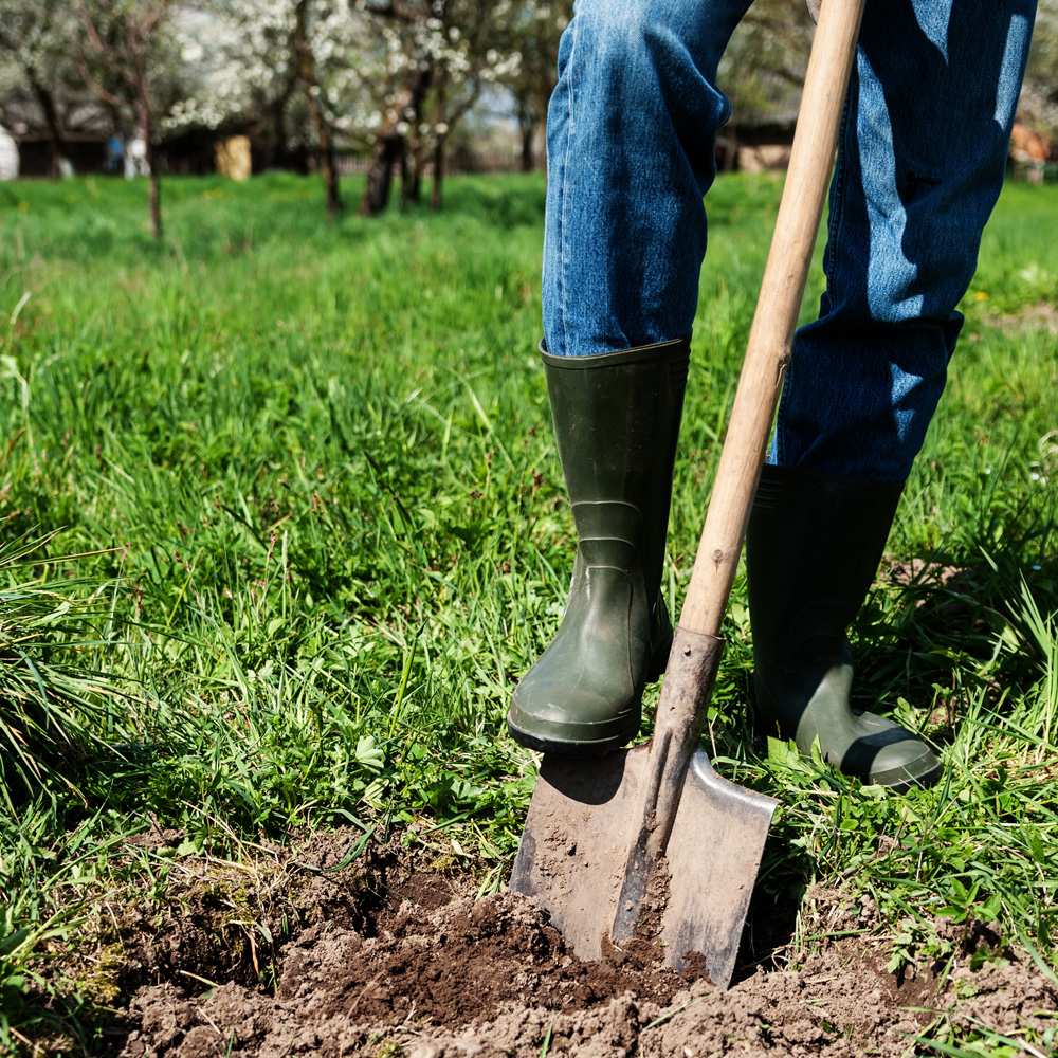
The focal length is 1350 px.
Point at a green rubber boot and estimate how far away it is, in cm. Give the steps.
Location: (608, 547)
Edge pixels: (583, 753), (631, 350)
Span in the image = sqrt((631 - 583)**2 + (753 - 350)**2) = 406 px
Actual span ~ 35.1 cm
Distance from the camera = focal length * actual span / span in the image = 1350 * 35.1 / 406 = 116.7 cm
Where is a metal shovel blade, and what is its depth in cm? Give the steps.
Location: (602, 842)
Edge pixels: (526, 821), (750, 887)
Span in the image = sqrt((750 - 526)**2 + (887 - 821)**2) = 234 px
Actual span ~ 19.3 cm
Distance from the camera = focal length * actual span / span in the image = 1350 * 19.3 / 234 = 111.3 cm
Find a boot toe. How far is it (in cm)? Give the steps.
Location: (570, 722)
Edge pixels: (507, 717), (638, 726)
Span in the image = sqrt((638 - 507)**2 + (726 - 717)**2) = 131 px
Actual span ~ 11.0 cm
Distance from the camera = focal length * actual span / span in the image = 1350 * 11.0 / 131 = 113.4 cm
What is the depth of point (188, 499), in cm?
162.7
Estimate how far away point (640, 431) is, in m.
1.156
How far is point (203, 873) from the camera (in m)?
1.131
